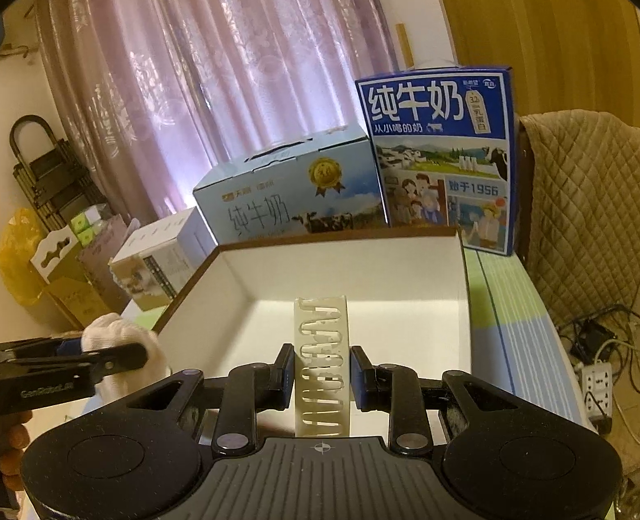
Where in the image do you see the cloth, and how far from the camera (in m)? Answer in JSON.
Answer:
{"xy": [109, 331], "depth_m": 0.190}

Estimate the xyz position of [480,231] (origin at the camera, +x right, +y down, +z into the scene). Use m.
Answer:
(0.245, -0.046, 0.423)

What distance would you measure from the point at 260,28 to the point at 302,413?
1.409 meters

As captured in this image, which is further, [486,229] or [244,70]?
[244,70]

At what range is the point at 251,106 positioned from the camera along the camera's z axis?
124.2cm

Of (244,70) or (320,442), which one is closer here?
(320,442)

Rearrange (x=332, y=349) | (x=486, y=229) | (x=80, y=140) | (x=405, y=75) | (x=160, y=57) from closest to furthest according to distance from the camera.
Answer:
(x=332, y=349) < (x=405, y=75) < (x=486, y=229) < (x=160, y=57) < (x=80, y=140)

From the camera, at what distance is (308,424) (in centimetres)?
11.9

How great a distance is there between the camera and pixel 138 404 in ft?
0.219

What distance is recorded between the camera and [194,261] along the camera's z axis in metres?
0.539

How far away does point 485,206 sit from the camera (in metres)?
0.394

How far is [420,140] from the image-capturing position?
400 millimetres

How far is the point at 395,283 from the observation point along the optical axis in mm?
393

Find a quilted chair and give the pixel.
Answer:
[589, 208]

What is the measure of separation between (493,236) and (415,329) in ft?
0.642

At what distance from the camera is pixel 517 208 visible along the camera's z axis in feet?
1.214

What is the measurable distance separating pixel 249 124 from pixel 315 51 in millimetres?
459

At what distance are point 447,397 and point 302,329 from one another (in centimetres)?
7.3

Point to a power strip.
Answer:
(597, 381)

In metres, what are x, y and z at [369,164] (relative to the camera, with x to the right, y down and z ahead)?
(0.069, -0.136, 0.416)
